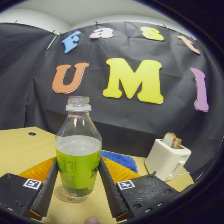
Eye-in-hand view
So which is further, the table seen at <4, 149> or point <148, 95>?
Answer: I think point <148, 95>.
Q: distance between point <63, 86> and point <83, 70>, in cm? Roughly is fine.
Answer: Around 21 centimeters.
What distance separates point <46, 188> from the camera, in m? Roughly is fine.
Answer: Roughly 0.05 meters.
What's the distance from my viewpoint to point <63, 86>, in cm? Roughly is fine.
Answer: Close to 68 centimeters.
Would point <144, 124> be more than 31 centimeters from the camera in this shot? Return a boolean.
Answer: True
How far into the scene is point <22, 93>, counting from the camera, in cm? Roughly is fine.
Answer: It's about 67 centimeters away.
